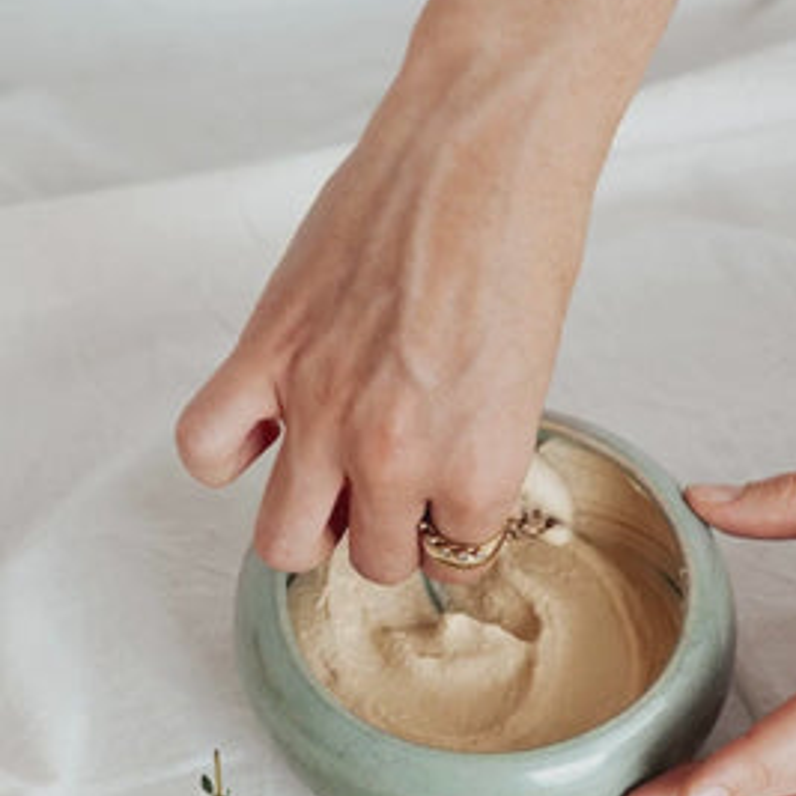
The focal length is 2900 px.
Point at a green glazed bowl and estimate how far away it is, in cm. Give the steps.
Location: (529, 773)
Edge pixels: (296, 767), (731, 636)
Size in pixels = sqrt((731 - 296)**2 + (767 - 636)**2) = 454 px
True size ~ 11.3 cm
Depth = focal length * true size / size in pixels = 2900 * 11.3 / 454 = 72.2 cm
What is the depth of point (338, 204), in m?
0.702
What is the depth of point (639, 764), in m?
0.727
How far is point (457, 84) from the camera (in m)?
0.697
